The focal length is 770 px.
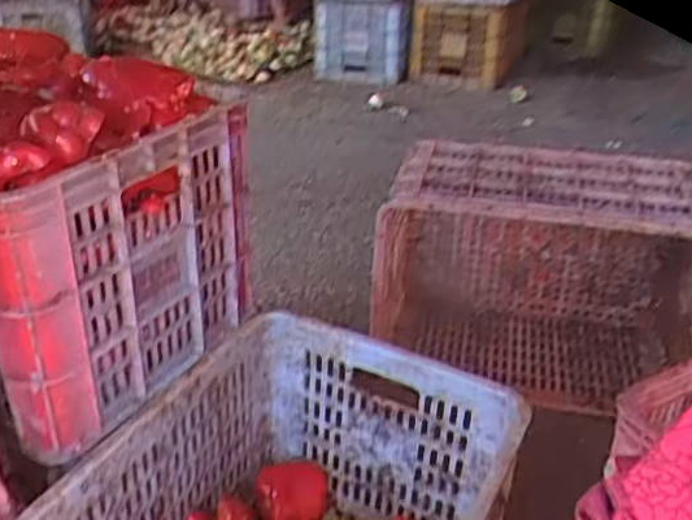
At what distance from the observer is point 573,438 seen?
122.6cm

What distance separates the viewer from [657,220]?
112.5 centimetres

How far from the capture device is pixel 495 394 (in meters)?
0.859

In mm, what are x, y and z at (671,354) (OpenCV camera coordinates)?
(560, 162, 1352)

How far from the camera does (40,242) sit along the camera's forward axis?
0.644 m

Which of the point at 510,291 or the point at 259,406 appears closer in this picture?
the point at 259,406

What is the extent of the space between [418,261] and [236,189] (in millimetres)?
714

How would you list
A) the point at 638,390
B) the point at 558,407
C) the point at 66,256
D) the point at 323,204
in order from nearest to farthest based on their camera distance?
the point at 66,256, the point at 638,390, the point at 558,407, the point at 323,204

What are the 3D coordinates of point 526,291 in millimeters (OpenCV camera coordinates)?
(351, 62, 1517)

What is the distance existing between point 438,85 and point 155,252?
2.274 meters

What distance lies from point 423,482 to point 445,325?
53.5cm

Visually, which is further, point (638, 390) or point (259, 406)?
point (259, 406)

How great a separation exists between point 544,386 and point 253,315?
596 millimetres

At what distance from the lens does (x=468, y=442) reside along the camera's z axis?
912 millimetres

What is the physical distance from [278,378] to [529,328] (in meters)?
0.629

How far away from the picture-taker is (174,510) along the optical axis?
0.908m

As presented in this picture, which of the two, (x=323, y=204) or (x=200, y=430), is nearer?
(x=200, y=430)

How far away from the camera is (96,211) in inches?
27.26

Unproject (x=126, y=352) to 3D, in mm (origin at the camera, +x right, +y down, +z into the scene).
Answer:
(-227, 96, 785)

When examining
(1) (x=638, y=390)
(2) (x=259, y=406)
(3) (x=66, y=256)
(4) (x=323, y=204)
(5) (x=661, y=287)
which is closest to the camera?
(3) (x=66, y=256)

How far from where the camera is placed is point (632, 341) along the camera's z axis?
1.443 meters

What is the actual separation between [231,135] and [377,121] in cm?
184.7

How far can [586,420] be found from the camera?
127.2 cm
